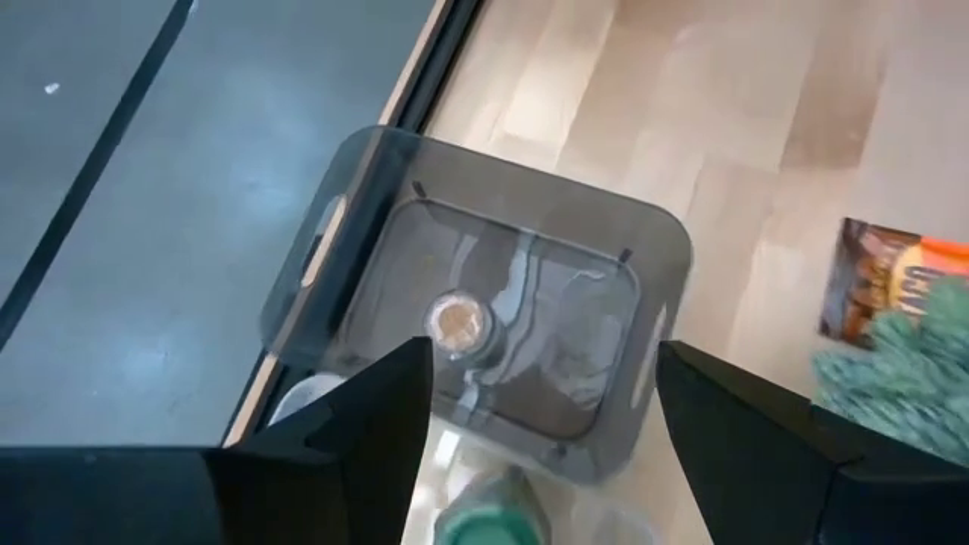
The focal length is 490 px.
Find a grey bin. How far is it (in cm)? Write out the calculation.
Position in the image: (448, 235)
Endpoints: (435, 412), (532, 169)
Span in the image = √((532 - 435)² + (412 - 169)²) = 262 px
True span ≈ 17.5 cm
Depth = focal length × true span / span in the image = 490 × 17.5 / 262 = 32.7 cm
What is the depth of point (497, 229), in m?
0.333
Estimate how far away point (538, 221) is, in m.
0.332
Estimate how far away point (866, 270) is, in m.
0.303
